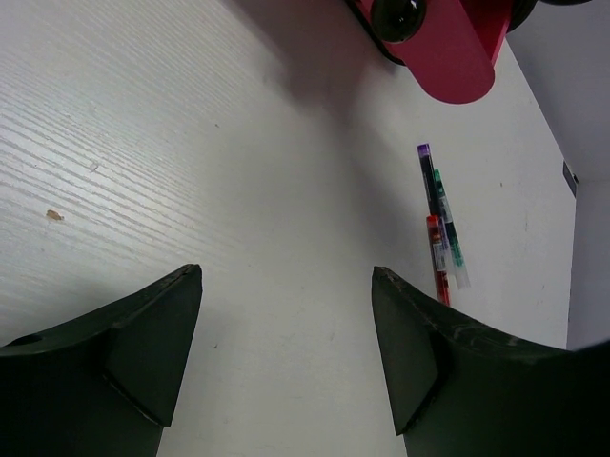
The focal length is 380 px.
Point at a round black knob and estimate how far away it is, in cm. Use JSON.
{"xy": [396, 19], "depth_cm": 20.5}
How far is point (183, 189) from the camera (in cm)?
21.2
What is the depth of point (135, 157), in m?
0.195
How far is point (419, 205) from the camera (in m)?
0.376
